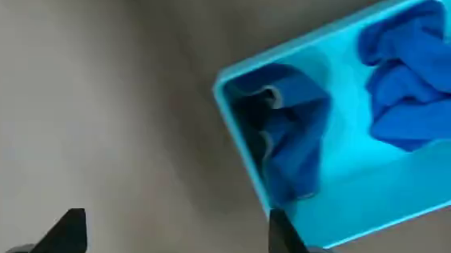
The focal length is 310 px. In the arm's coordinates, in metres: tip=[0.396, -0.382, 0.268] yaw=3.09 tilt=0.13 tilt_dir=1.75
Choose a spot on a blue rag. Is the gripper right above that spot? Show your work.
Blue rag: pixel (408, 85)
Spot straight below the gripper: (187, 100)
Gap right in the image ~ 0.272 m
Gap up in the image ~ 0.026 m
Image right, in the arm's axes = (cos(yaw), sin(yaw)) = (cos(3.09), sin(3.09)) = (-0.999, 0.052)
Image up, in the arm's axes = (-sin(yaw), cos(yaw)) = (-0.052, -0.999)
Move = gap right * image right + gap up * image up = 0.272 * (-0.999, 0.052) + 0.026 * (-0.052, -0.999) = (-0.273, -0.012) m
Target = tip + move = (0.396, -0.382) + (-0.273, -0.012) = (0.123, -0.394) m
Distance to move = sqrt((-0.273)**2 + (-0.012)**2) = 0.273 m
Lined up (within 0.02 m)? 0.273 >= 0.02, so no
